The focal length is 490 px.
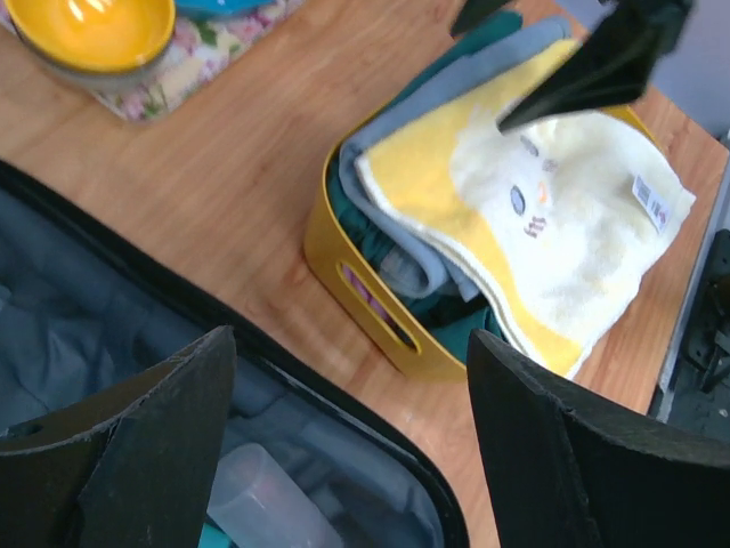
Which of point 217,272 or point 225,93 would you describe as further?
point 225,93

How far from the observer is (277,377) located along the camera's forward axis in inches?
11.03

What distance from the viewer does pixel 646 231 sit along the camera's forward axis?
0.39 meters

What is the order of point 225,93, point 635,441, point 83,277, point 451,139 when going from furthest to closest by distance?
point 225,93
point 451,139
point 83,277
point 635,441

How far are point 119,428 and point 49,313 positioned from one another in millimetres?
297

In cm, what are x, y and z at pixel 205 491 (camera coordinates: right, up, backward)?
(-3.8, -5.2, -11.7)

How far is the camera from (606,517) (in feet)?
0.23

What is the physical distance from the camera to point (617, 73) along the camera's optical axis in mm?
261

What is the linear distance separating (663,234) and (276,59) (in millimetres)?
382

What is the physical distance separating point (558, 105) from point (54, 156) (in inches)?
14.56

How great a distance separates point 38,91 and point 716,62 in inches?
32.18

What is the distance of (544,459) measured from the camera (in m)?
0.09

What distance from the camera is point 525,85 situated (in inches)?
15.04

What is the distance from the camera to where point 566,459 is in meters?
0.08

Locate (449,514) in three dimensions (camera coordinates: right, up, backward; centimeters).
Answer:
(4.9, -13.8, -28.2)

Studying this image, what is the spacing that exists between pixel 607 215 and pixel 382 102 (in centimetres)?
24.7

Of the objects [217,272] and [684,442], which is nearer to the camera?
[684,442]

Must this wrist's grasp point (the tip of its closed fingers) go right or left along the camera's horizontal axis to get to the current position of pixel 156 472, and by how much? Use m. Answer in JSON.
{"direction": "left", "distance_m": 0.033}

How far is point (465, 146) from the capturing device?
35.3cm

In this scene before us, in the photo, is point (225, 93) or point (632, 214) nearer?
point (632, 214)

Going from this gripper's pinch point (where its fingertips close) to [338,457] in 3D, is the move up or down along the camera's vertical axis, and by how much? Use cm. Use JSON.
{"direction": "down", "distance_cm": 9.0}

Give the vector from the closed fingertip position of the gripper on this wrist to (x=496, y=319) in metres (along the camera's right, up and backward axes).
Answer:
(0.087, -0.009, -0.163)

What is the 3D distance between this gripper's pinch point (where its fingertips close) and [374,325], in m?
0.23

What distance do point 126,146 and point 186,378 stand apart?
0.36 meters

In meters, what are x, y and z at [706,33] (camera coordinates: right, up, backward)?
(0.457, 0.322, -0.666)

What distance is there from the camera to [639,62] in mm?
247

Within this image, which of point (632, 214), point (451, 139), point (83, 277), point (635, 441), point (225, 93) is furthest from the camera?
point (225, 93)
